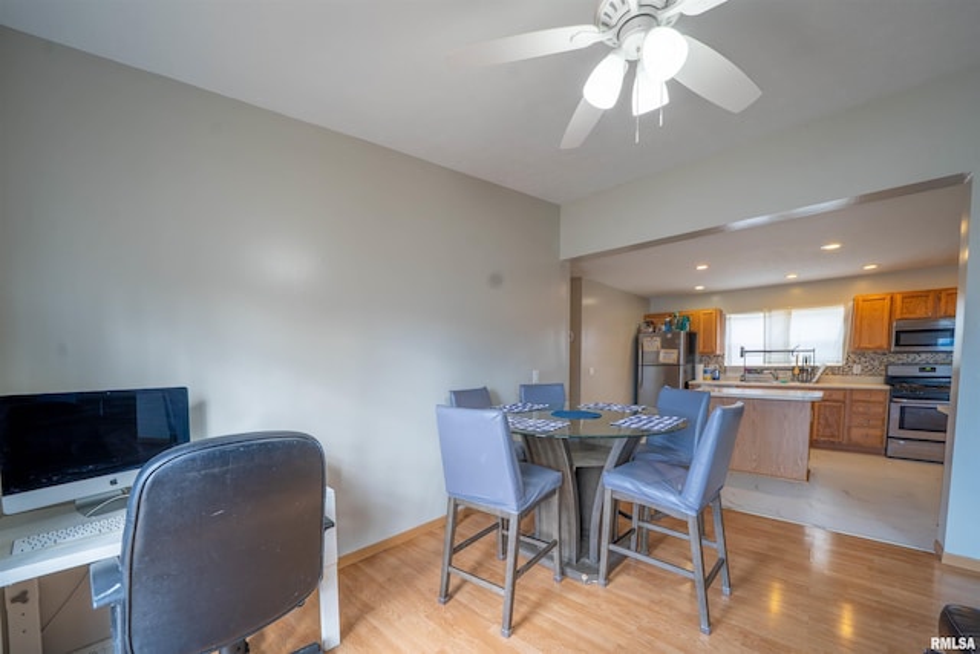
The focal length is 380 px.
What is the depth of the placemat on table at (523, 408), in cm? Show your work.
Endpoints: (498, 408), (548, 406)
Physical size ≈ 35.4 cm
Size in the image = sqrt((548 - 498)^2 + (408 - 406)^2) = 50 px
Distance from the camera = focal length * physical size / size in the image = 380 * 35.4 / 50 = 269.0 cm
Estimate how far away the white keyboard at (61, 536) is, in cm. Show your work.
Endpoints: (11, 548), (124, 521)
Physical size ≈ 38.5 cm
Size in the image = sqrt((124 - 11)^2 + (548 - 521)^2) = 116 px
Distance from the camera = focal length * physical size / size in the image = 380 * 38.5 / 116 = 126.1 cm
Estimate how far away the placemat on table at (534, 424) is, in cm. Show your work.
Endpoints: (507, 419), (567, 425)
Physical size ≈ 32.7 cm
Size in the image = sqrt((567 - 507)^2 + (425 - 419)^2) = 60 px
Distance from the camera = focal length * physical size / size in the image = 380 * 32.7 / 60 = 207.1 cm
